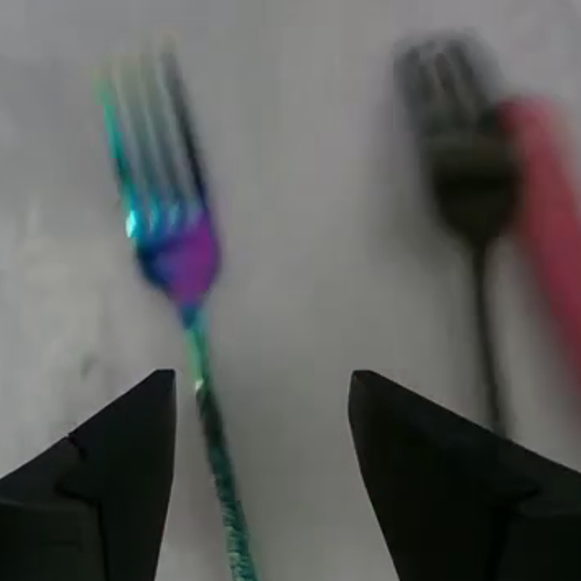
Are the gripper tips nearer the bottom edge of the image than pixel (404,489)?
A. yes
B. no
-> B
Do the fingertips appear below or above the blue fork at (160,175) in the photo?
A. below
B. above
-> A
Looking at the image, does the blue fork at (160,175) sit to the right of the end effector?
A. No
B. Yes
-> A
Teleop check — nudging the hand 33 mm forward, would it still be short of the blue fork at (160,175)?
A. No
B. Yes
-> B
